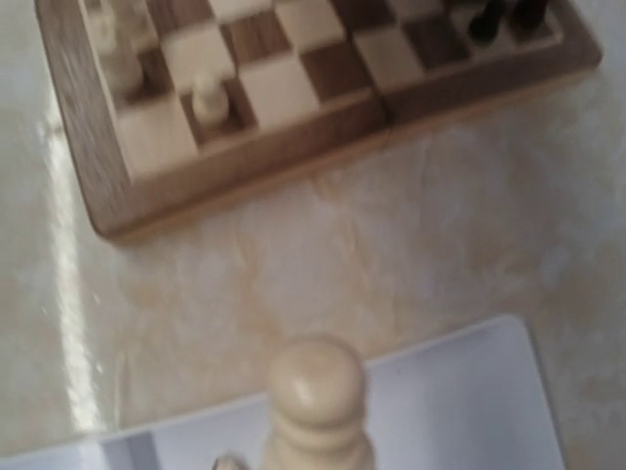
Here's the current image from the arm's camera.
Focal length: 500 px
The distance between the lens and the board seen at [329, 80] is 231 millimetres.
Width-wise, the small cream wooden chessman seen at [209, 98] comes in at 16 millimetres.
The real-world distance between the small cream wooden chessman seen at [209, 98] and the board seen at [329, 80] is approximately 61 millimetres.
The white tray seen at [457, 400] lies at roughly 230 millimetres from the camera.
